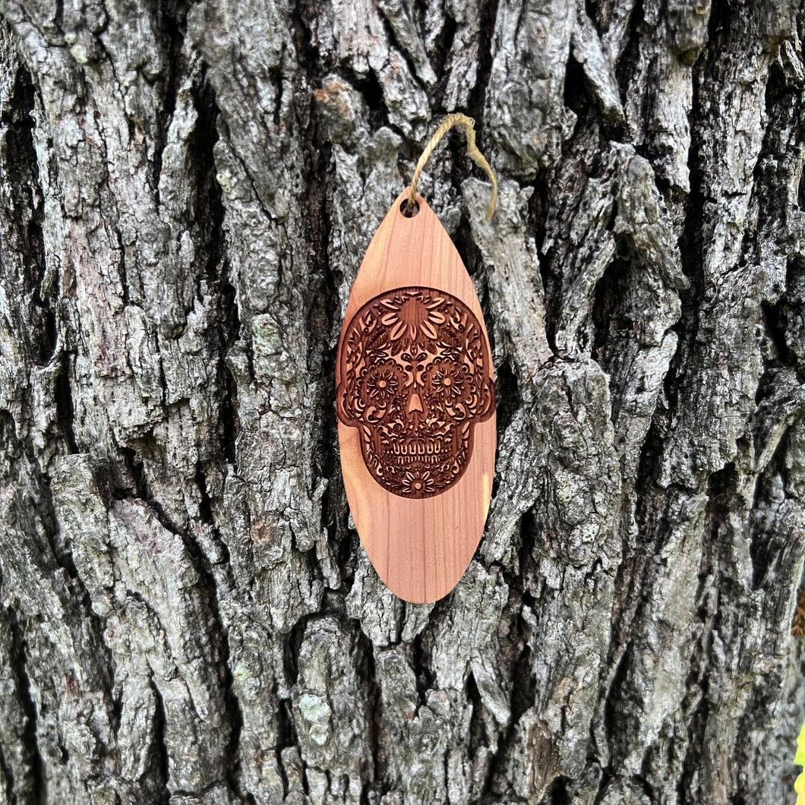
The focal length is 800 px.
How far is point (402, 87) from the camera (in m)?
0.214
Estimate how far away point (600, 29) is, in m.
0.219
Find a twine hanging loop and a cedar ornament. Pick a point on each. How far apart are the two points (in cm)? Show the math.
Twine hanging loop: pixel (470, 152), depth ≈ 21.2 cm
Cedar ornament: pixel (416, 400), depth ≈ 22.2 cm
Difference across the image ≈ 6.8 cm
Depth difference = 22.2 - 21.2 = 1.0 cm
Total distance = √(difference across the image² + depth difference²) = √(6.8² + 1.0²) = 6.9 cm
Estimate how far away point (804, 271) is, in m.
0.238
